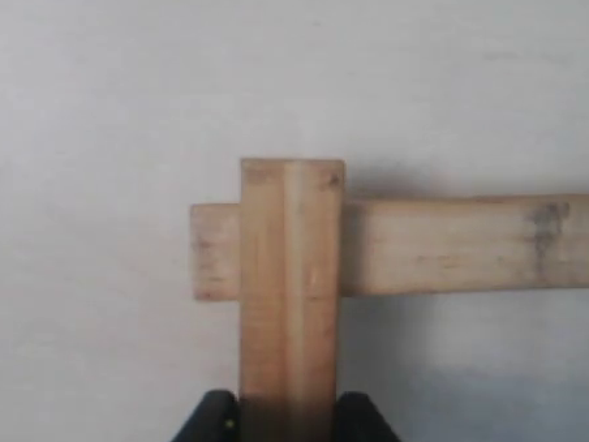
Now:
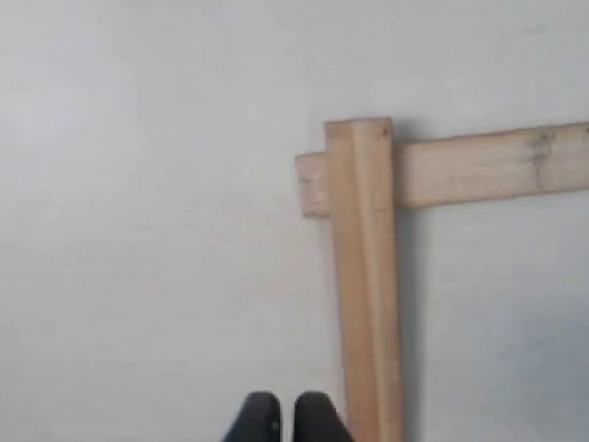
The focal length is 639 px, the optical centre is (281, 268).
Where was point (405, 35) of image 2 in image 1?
[372, 47]
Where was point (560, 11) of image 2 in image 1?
[587, 35]
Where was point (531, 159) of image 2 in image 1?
[532, 239]
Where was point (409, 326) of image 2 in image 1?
hidden
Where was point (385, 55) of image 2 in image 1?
[341, 72]
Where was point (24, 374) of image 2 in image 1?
out of view
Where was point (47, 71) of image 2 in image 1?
out of view
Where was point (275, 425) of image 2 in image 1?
on the gripper
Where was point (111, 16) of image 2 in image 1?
out of view
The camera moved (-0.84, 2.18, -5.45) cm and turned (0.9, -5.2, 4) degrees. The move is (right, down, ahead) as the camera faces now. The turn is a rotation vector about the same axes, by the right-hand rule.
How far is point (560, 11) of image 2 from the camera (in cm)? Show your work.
Match in image 1: (587, 35)
Lens distortion: small
Corrected for the turn = (587, 35) rotated by (-0.9, 5.2, -4) degrees = (642, 12)
Disparity in x = 642 - 560 = 82 px
Pixels from centre = 642 - 281 = 361 px
Depth = (focal length * move right - pixels from centre * move ahead) / disparity = (639 * (-0.84) - 361 * (-5.45)) / 82 = (-536.76 - (-1967.45)) / 82 = 1430.69 / 82 = 17.4 cm
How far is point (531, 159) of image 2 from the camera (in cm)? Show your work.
Match in image 1: (532, 239)
Lens distortion: small
Corrected for the turn = (532, 239) rotated by (-0.9, 5.2, -4) degrees = (599, 228)
Disparity in y = 228 - 159 = 69 px
Pixels from centre = 228 - 268 = -40 px
Depth = (focal length * move down - pixels from centre * move ahead) / disparity = (639 * 2.18 - (-40) * (-5.45)) / 69 = (1393.02 - 218) / 69 = 1175.02 / 69 = 17.0 cm
